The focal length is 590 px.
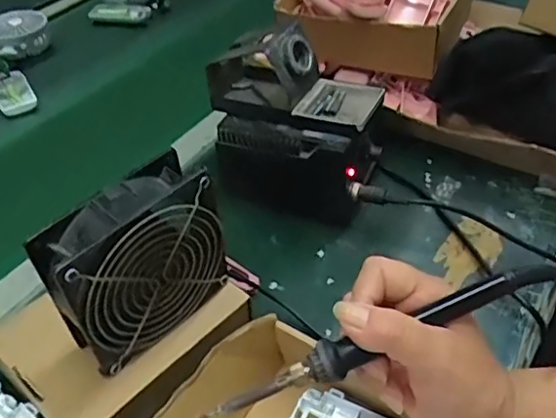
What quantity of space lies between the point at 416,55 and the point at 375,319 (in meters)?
0.473

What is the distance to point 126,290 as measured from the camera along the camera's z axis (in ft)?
1.270

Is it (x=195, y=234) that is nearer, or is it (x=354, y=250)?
(x=195, y=234)

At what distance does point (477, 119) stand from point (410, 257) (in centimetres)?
23.1

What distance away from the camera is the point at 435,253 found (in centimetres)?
57.1

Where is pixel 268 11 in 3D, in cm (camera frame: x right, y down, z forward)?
(-1.2, -25.0, 74.8)

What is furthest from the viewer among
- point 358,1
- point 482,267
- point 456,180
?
point 358,1

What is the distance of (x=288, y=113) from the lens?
0.565 metres

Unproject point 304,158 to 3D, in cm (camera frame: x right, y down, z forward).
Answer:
(2.5, -4.7, 55.6)

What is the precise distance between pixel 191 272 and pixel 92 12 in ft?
2.343

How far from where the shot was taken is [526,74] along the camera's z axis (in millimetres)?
606

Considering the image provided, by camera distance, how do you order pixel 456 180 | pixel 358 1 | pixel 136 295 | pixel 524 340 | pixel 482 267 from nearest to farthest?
pixel 136 295, pixel 524 340, pixel 482 267, pixel 456 180, pixel 358 1

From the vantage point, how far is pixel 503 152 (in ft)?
2.057

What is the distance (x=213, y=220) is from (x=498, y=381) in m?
0.213

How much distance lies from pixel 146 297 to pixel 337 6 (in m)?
0.458

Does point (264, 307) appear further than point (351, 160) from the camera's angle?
No

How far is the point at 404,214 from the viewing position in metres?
0.567

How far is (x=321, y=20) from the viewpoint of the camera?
0.730 metres

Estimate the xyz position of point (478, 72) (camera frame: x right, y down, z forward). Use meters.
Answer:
(0.227, -0.154, 0.670)

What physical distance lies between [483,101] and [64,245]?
0.494 m

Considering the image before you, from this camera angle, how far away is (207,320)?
45.4 cm

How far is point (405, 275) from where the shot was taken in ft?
1.093

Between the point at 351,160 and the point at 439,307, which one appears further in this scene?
the point at 351,160
